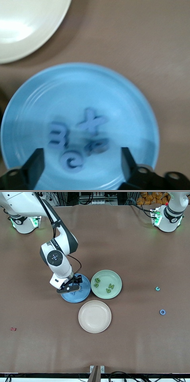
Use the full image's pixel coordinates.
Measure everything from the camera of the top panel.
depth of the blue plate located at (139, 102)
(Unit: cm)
18.8 cm
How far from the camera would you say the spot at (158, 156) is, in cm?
21.2 cm
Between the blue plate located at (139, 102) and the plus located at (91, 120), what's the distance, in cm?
6.6 cm
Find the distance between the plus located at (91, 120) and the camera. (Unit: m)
0.201 m
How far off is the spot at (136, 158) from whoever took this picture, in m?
0.199 m
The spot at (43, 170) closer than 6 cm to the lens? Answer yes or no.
No
